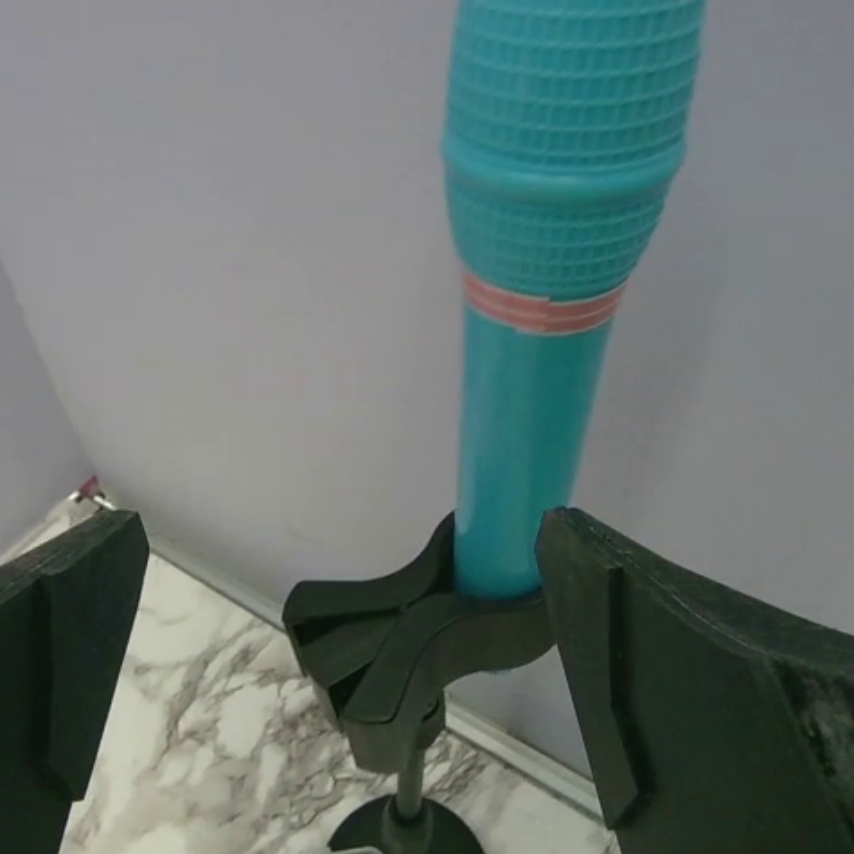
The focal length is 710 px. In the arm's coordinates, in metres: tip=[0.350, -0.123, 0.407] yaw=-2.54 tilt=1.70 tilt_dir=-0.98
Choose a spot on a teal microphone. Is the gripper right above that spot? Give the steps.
Teal microphone: at (554, 272)
Where the gripper would land: (362, 703)
Error right in the picture ≈ 0.045 m
Error up in the picture ≈ 0.025 m
Picture right, in the arm's axes = (cos(yaw), sin(yaw)) = (cos(-2.54), sin(-2.54)) = (-0.824, -0.566)
Picture up, in the arm's axes = (-sin(yaw), cos(yaw)) = (0.566, -0.824)
Move = error right × picture right + error up × picture up = 0.045 × (-0.824, -0.566) + 0.025 × (0.566, -0.824) = (-0.023, -0.046) m
New position = tip + move = (0.350, -0.123) + (-0.023, -0.046) = (0.327, -0.169) m
Length of the move = √((-0.023)² + (-0.046)²) = 0.051 m
Lined up (within 0.02 m)? 0.051 ≥ 0.02, so no
